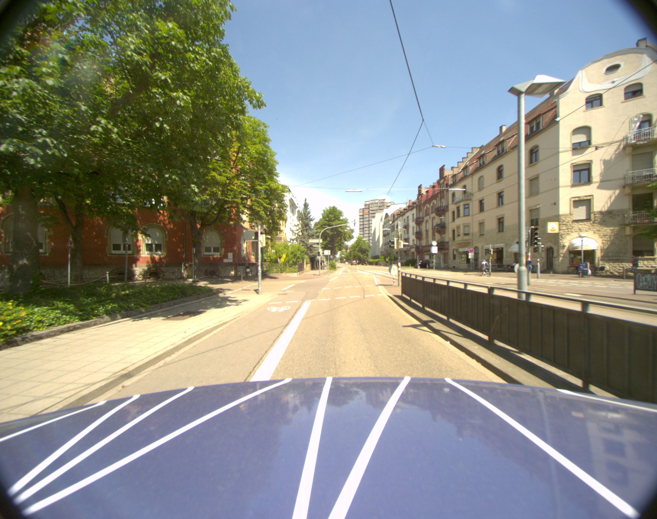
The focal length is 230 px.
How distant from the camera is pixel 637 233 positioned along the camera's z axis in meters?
20.1

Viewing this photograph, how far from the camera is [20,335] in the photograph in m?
4.23

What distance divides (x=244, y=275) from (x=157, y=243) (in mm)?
7696

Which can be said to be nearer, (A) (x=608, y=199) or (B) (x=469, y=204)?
(A) (x=608, y=199)

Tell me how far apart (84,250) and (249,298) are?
50.1 ft

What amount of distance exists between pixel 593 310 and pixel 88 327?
15.0 meters

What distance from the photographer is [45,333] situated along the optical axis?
14.8ft

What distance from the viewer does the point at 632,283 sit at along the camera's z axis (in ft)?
30.8

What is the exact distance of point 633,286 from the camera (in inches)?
370

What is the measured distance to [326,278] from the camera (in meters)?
22.6

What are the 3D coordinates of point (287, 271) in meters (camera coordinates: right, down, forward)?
(-4.62, 1.05, 25.03)

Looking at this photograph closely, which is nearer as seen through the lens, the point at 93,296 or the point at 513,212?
the point at 93,296

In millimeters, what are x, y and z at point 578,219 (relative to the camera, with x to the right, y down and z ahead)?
(23902, -4064, 22148)

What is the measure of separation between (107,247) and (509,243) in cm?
4126

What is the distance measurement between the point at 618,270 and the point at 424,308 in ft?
89.0

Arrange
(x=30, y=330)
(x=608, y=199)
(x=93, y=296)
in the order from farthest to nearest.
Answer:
(x=608, y=199) > (x=93, y=296) > (x=30, y=330)

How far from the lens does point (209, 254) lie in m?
21.8

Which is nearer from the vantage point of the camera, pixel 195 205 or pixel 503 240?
pixel 195 205

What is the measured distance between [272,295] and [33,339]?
27.8 feet

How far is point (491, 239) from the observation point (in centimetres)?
3224

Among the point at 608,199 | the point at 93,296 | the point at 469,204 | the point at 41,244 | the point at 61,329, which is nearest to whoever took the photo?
the point at 61,329

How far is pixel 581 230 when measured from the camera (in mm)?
21919

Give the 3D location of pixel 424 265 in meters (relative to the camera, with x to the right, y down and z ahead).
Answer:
(19.55, 0.70, 47.76)
